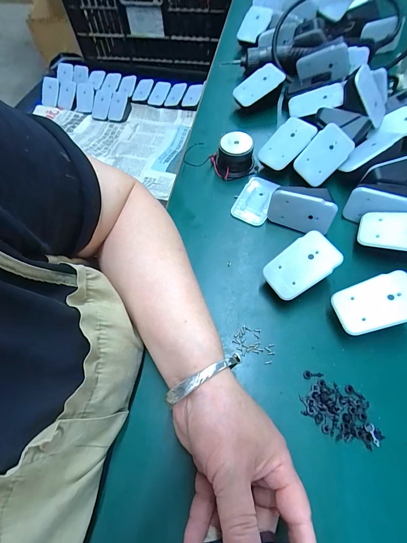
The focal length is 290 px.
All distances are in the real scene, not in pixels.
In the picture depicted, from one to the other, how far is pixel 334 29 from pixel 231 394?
1.825 ft

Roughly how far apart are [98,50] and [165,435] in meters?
1.17

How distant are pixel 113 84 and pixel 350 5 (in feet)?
1.80

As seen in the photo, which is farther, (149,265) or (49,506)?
(149,265)

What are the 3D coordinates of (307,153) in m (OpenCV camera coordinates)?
(0.123, -0.139, 0.345)

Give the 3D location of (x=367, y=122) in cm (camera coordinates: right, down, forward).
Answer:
(19.9, -18.1, 35.4)

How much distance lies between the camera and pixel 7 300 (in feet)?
0.53

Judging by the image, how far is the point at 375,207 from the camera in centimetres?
31.4

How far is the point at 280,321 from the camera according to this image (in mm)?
294

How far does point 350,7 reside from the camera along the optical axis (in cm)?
46.8

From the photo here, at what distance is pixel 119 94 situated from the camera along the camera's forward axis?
0.74 metres

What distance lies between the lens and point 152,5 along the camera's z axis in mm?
752

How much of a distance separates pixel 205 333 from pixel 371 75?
1.243ft

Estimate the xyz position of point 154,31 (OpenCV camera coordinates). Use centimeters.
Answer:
(-13.6, -67.0, 81.4)

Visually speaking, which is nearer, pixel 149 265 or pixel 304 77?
pixel 149 265

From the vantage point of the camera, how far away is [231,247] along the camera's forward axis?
0.33 metres

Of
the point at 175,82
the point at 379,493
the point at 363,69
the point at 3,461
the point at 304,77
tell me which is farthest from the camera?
the point at 175,82

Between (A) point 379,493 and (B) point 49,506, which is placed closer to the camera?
(B) point 49,506

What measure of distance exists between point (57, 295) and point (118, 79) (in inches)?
30.88

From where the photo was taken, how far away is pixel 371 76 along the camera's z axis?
359mm

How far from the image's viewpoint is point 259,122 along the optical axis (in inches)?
16.86

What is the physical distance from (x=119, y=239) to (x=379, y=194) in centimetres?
26.8

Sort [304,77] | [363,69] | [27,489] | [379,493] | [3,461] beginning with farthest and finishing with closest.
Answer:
[304,77]
[363,69]
[379,493]
[27,489]
[3,461]
